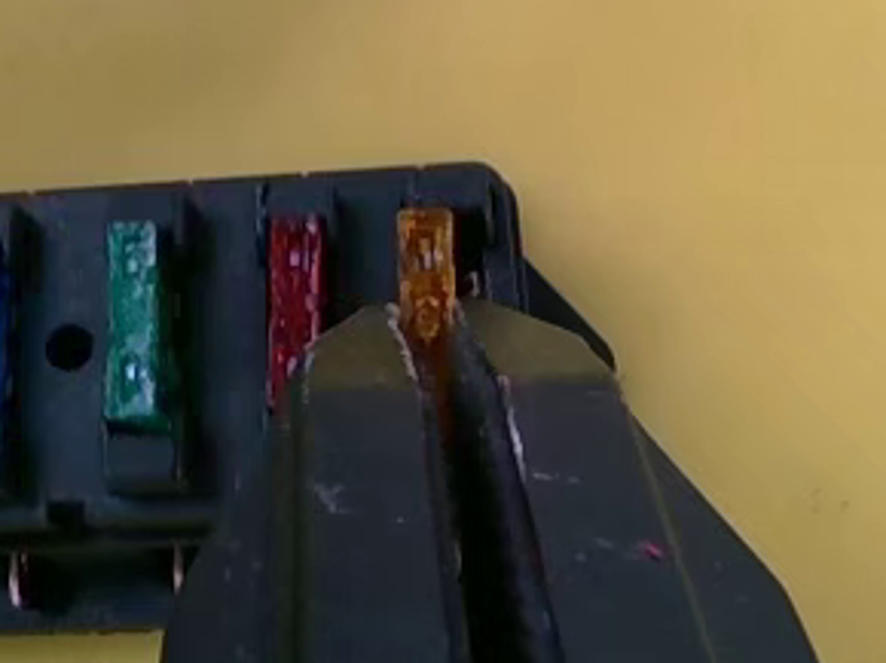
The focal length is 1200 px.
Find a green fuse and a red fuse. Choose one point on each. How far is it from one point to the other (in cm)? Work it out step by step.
Green fuse: pixel (142, 374), depth ≈ 12.4 cm
Red fuse: pixel (297, 245), depth ≈ 13.0 cm
Offset in the image plane ≈ 2.1 cm
Depth offset = 13.0 - 12.4 = 0.6 cm
Total distance = √(offset in the image plane² + depth offset²) = √(2.1² + 0.6²) = 2.2 cm
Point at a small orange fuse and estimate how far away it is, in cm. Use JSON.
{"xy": [426, 230], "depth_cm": 11.1}
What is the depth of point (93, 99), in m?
0.165
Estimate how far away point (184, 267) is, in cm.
13.3
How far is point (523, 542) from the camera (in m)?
0.065
